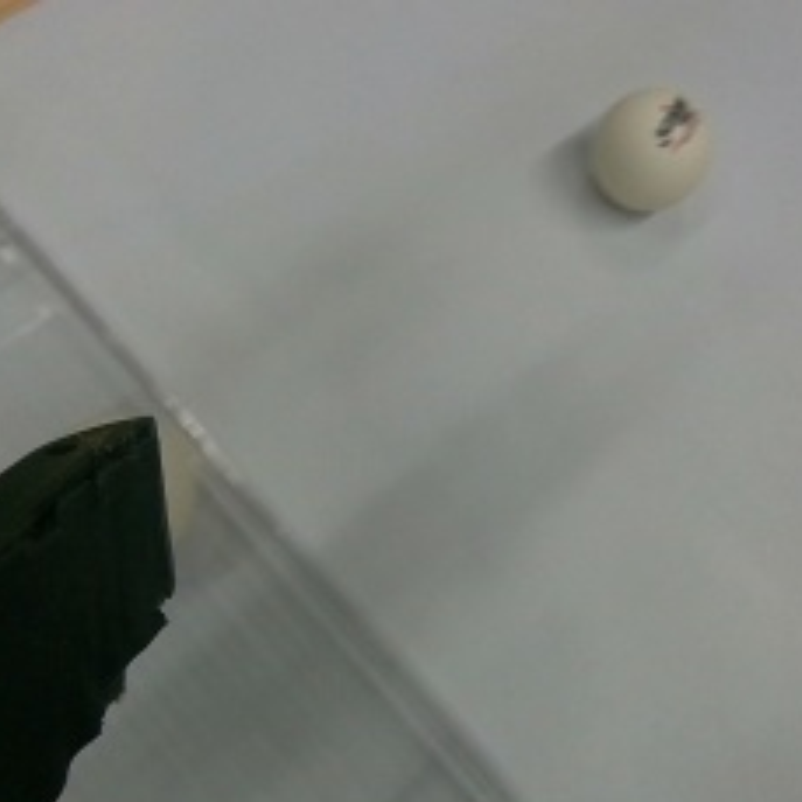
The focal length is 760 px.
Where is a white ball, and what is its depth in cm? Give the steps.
Location: (649, 145)
Endpoints: (651, 92), (651, 211)
Span in the image = 211 - 92 = 119 px
Physical span ≈ 3.7 cm
Distance from the camera = focal length · physical span / span in the image = 760 · 3.7 / 119 = 23.6 cm
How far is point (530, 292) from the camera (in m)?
0.260
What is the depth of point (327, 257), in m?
0.254
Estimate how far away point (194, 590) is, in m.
0.219
